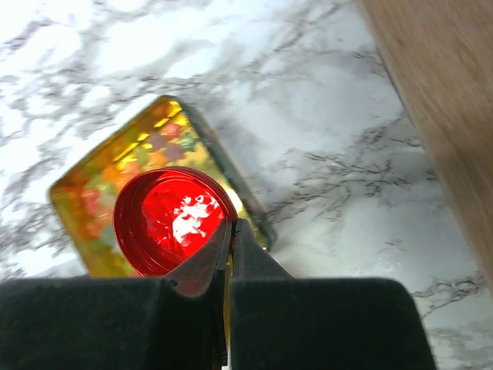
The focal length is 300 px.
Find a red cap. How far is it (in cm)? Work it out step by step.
Pixel: (170, 208)
Endpoints: (120, 248), (212, 179)
Span in pixels = √((212 - 120)² + (248 - 179)²) = 115 px
True span ≈ 6.0 cm
Depth = focal length · true span / span in pixels = 300 · 6.0 / 115 = 15.7 cm
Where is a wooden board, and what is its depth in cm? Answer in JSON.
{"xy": [435, 42], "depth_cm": 25.6}
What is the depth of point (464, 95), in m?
0.251
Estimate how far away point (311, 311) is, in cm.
3.2
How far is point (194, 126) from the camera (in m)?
0.269
